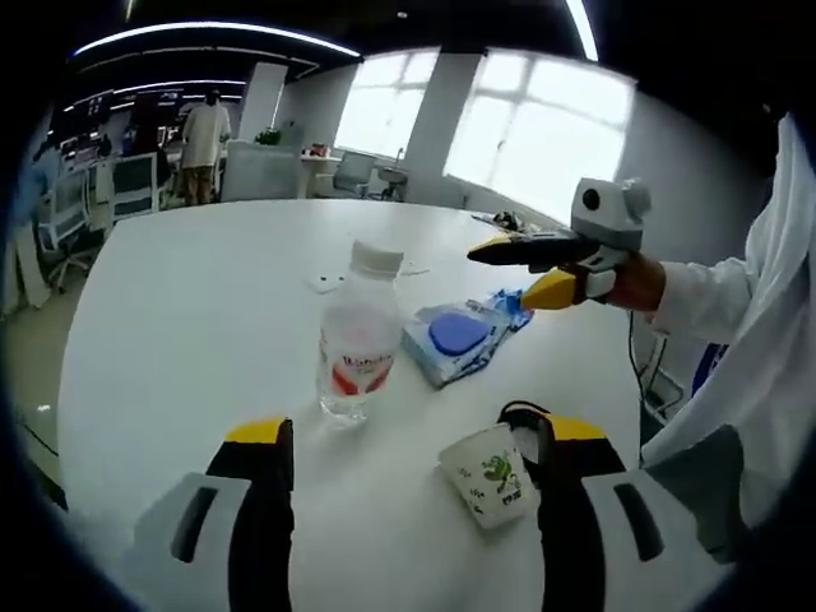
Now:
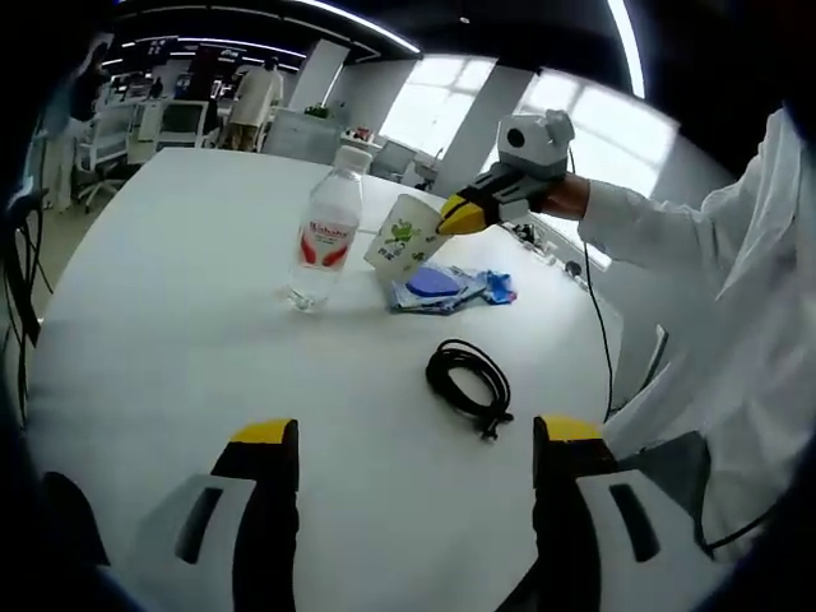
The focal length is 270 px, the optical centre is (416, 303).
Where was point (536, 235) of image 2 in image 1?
[518, 221]
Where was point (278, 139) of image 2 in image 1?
[235, 174]
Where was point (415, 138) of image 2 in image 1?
[372, 143]
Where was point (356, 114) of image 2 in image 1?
[307, 130]
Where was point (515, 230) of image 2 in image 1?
[496, 220]
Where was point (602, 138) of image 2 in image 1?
[560, 108]
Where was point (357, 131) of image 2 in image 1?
[313, 148]
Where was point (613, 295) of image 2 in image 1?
hidden
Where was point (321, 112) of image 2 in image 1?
[273, 137]
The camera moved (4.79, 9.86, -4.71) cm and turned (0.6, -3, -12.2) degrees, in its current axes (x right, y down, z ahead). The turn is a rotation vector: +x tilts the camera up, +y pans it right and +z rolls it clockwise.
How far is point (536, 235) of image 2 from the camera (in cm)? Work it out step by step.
Same point in image 1: (518, 221)
Lens distortion: too large to triangulate
Estimated depth ≈ 167.4 cm
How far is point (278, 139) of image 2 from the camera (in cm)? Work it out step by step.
Same point in image 1: (235, 174)
Lens distortion: too large to triangulate
Estimated depth ≈ 119.2 cm
